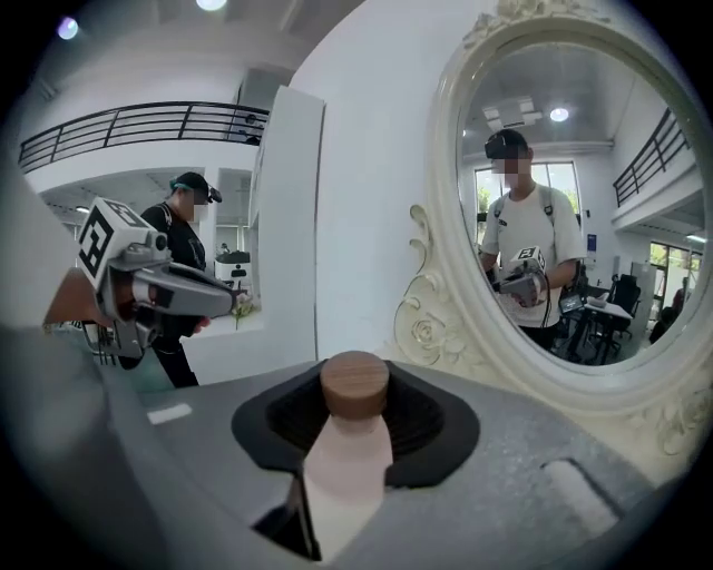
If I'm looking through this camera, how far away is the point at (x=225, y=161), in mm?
Maybe 1769 millimeters.
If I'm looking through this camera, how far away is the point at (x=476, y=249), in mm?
Maybe 224 millimeters.
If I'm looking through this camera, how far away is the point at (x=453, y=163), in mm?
Maybe 222 millimeters.
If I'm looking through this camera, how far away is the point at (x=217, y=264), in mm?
Maybe 1475 millimeters.
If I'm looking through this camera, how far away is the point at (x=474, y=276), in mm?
Maybe 215 millimeters.
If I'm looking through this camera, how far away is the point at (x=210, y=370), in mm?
Maybe 526 millimeters.
